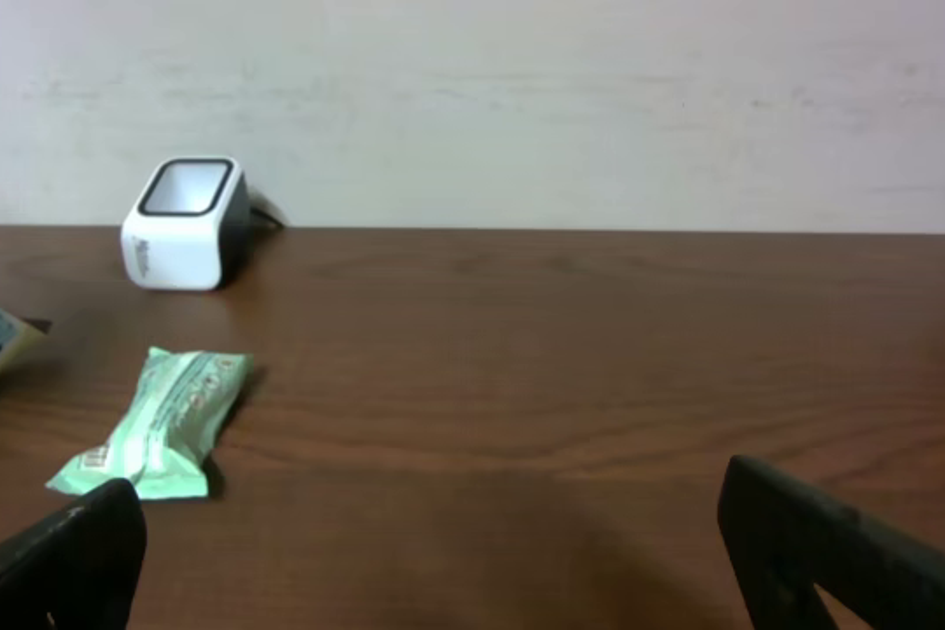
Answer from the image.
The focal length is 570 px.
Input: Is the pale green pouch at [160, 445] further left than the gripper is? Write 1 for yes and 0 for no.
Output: 1
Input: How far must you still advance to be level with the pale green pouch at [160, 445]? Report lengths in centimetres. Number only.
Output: 16
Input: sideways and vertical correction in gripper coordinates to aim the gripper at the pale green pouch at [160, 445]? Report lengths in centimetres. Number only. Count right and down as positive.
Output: [-13, 11]
